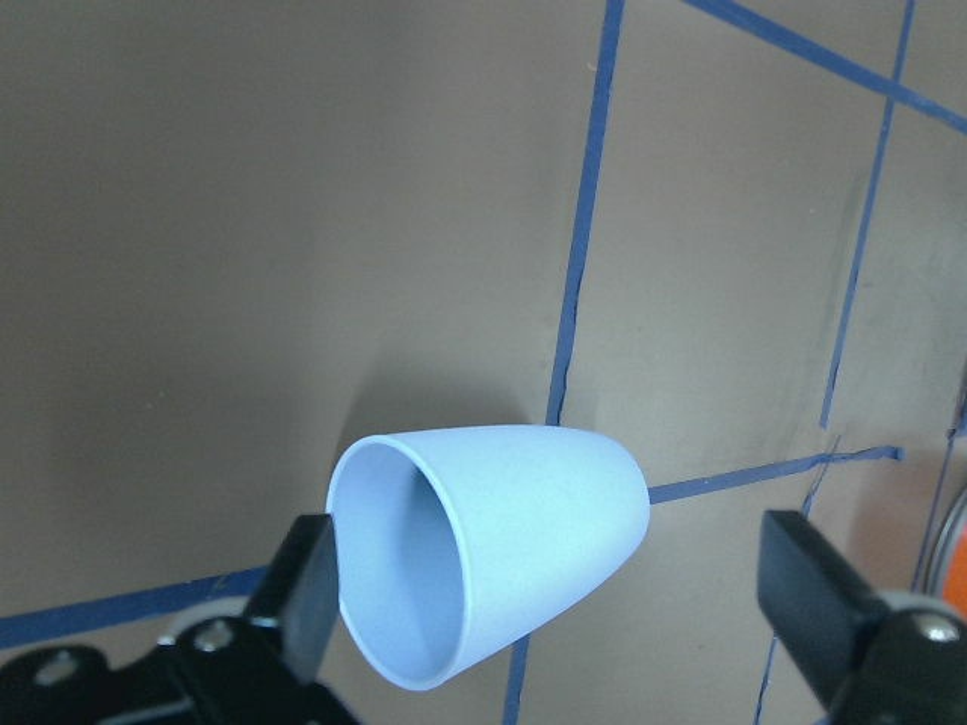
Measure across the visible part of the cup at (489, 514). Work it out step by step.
Real size: about 6.6 cm
Edge pixels: (477, 427), (507, 644)
Apparent size = sqrt((507 - 477)^2 + (644 - 427)^2) = 219 px
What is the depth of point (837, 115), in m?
0.40
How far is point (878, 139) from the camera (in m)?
0.43
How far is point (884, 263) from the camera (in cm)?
46.8
